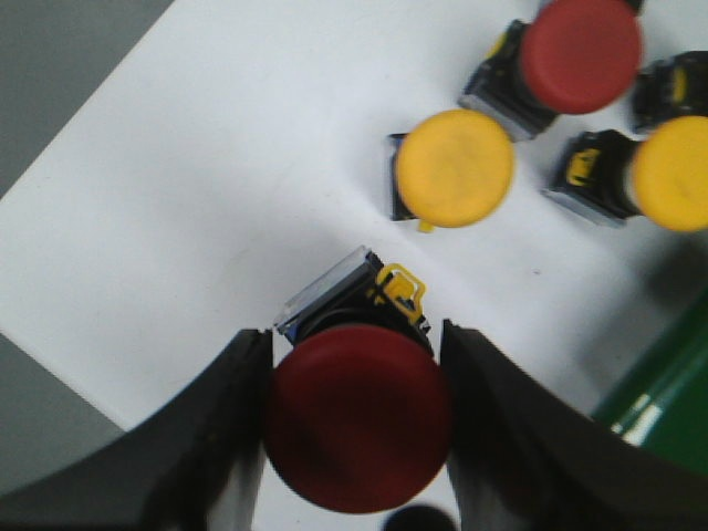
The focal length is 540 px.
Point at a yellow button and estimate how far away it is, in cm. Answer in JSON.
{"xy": [456, 159], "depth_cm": 17.2}
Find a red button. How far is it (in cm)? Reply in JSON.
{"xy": [581, 49], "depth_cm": 17.1}
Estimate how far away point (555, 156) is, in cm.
25.0
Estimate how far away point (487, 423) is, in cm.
8.2
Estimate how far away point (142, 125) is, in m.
0.236
